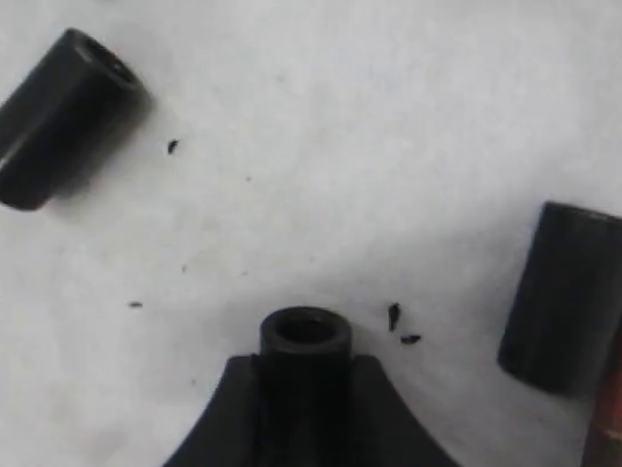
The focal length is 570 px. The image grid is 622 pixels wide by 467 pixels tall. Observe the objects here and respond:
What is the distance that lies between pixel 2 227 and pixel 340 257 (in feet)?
0.232

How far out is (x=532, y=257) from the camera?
100 millimetres

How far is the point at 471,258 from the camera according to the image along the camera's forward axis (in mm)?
113

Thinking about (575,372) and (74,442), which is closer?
(575,372)

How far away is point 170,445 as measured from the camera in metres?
0.126

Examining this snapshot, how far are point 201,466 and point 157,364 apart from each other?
0.174 ft

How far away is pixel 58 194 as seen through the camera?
0.116 metres

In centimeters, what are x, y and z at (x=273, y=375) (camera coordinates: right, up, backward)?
(-0.7, -2.6, -10.3)

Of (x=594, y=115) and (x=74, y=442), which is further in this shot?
(x=74, y=442)

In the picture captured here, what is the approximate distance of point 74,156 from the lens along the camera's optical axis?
10.6cm

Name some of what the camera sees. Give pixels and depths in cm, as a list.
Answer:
- sleeve [305,417]: 10.3 cm

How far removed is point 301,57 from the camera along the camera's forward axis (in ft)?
0.352

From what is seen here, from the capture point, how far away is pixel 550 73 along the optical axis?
10.5 cm

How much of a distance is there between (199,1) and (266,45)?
0.015m

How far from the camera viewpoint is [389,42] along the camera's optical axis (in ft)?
0.347

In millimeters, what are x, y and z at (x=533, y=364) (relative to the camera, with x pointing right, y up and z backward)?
(38, -23, -101)
